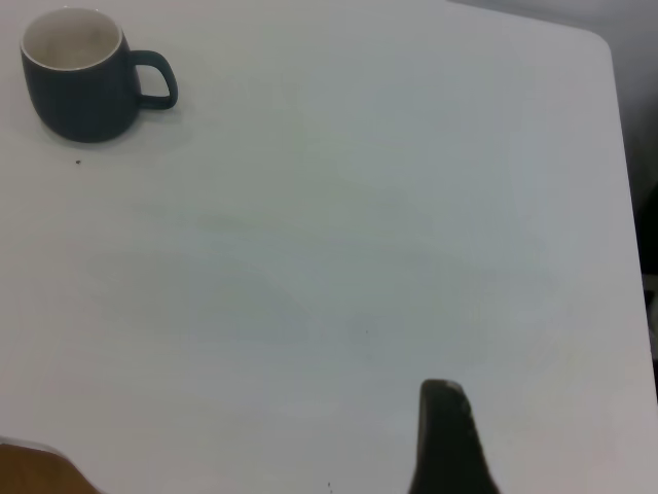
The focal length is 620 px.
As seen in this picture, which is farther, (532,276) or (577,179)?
(577,179)

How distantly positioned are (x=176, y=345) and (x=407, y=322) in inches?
7.40

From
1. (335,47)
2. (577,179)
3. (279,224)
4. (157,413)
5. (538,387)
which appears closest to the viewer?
(157,413)

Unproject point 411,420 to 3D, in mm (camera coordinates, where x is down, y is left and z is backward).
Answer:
(128, -67, -480)

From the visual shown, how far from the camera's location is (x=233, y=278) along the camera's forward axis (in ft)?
1.718

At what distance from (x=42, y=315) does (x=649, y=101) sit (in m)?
0.784

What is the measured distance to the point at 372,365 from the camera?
0.498 metres

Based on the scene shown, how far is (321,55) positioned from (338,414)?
0.384m

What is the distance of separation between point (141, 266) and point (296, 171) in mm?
167

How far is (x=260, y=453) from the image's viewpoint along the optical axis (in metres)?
0.455

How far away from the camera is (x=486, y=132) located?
0.637 meters

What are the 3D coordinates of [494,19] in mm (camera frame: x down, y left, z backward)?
(-268, -196, -726)

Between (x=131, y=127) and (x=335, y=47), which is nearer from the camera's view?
(x=131, y=127)

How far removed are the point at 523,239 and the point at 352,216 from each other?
159 millimetres

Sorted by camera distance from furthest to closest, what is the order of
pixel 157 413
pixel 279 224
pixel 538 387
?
1. pixel 279 224
2. pixel 538 387
3. pixel 157 413

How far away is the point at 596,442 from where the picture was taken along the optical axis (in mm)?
487

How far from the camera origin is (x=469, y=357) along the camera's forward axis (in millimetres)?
511

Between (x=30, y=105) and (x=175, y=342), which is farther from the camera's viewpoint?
(x=30, y=105)

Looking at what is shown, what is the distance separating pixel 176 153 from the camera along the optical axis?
1.910ft

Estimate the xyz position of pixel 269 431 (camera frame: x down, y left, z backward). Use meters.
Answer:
(0.133, 0.040, -0.464)

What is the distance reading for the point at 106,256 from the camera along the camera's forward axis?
52.2 centimetres

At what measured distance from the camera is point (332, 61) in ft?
2.181

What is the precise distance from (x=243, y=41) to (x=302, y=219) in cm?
22.9
